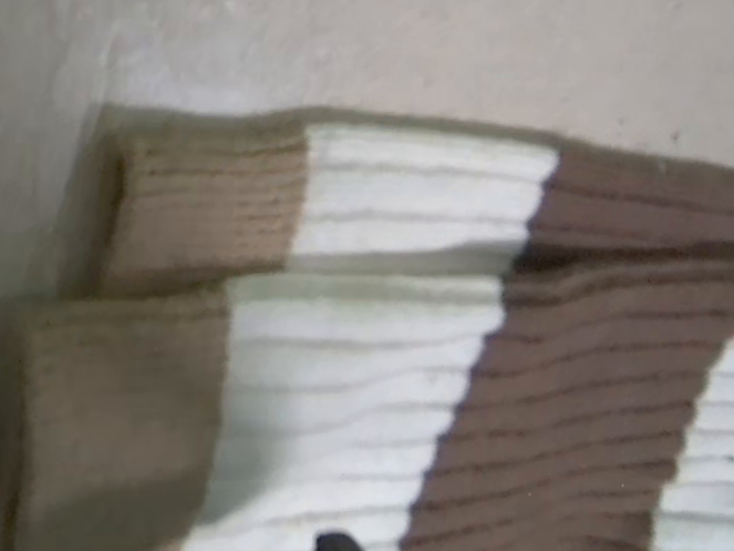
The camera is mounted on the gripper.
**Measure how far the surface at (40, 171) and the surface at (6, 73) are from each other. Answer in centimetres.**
approx. 1.2 centimeters

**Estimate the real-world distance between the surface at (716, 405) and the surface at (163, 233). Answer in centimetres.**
approx. 12.9 centimeters

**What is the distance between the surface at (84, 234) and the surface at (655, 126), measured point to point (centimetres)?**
approx. 9.3 centimeters

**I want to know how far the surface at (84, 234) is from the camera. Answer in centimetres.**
approx. 8.3 centimeters

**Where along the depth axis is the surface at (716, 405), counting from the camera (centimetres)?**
approx. 18.0 centimeters

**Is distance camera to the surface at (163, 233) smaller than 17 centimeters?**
yep

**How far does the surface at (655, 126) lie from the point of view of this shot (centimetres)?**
approx. 13.4 centimeters

